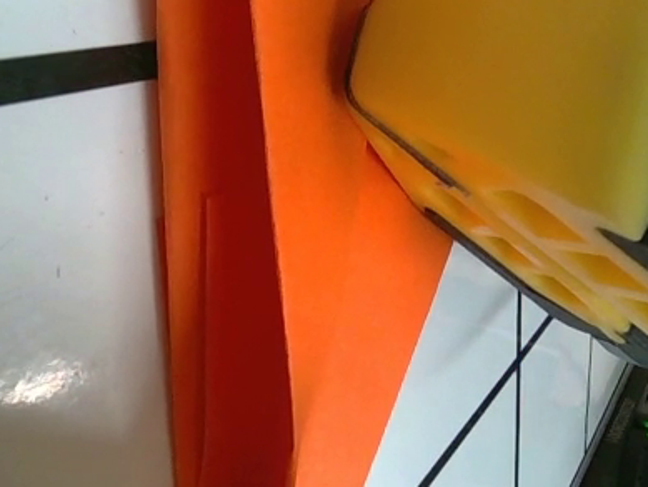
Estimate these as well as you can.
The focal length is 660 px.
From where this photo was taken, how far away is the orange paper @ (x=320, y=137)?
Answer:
Approximately 9.2 cm
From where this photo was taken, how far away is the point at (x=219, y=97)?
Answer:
Approximately 7.8 cm
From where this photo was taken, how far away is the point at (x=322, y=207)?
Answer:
Approximately 9.5 cm
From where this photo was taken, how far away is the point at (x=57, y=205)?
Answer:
Approximately 6.5 cm
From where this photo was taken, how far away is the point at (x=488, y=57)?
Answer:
Approximately 7.7 cm
